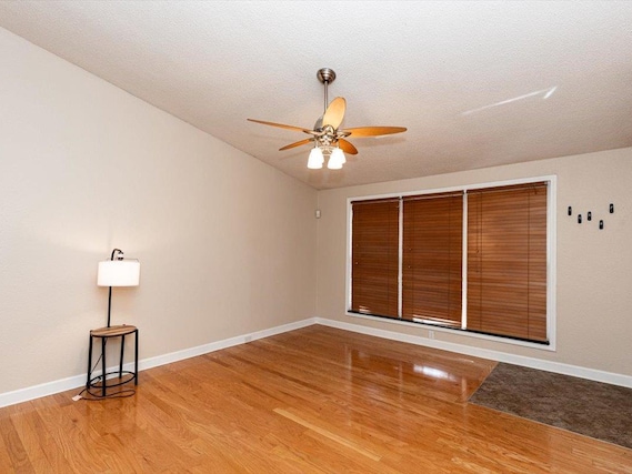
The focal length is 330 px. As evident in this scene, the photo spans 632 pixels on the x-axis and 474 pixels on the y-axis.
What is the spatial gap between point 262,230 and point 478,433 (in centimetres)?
379

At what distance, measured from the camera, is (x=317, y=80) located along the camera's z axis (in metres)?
2.89

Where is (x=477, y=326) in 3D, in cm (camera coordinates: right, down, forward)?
(217, 120, 428)

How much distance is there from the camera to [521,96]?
2674 millimetres

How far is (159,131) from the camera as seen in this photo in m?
4.02

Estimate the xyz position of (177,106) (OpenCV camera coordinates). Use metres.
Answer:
(-1.61, -1.53, 3.90)

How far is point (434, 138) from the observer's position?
361 centimetres

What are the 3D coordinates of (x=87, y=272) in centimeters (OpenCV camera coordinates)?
(-234, 36, 347)

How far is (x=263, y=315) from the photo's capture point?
204 inches

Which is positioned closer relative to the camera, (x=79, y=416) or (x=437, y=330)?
(x=79, y=416)

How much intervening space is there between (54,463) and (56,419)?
27.4 inches

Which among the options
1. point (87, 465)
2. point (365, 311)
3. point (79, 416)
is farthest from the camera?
point (365, 311)

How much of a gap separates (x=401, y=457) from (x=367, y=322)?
128 inches

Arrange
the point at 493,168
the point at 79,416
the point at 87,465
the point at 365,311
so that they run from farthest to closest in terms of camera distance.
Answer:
the point at 365,311 > the point at 493,168 > the point at 79,416 > the point at 87,465

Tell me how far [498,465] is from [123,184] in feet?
14.0

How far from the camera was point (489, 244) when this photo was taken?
420cm

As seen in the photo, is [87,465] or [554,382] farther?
[554,382]

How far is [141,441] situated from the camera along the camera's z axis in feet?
8.03

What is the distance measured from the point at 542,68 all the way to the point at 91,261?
14.5ft

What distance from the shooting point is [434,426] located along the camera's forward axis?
2.58m

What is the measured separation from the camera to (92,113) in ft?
11.5

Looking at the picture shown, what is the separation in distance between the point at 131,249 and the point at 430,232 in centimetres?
392
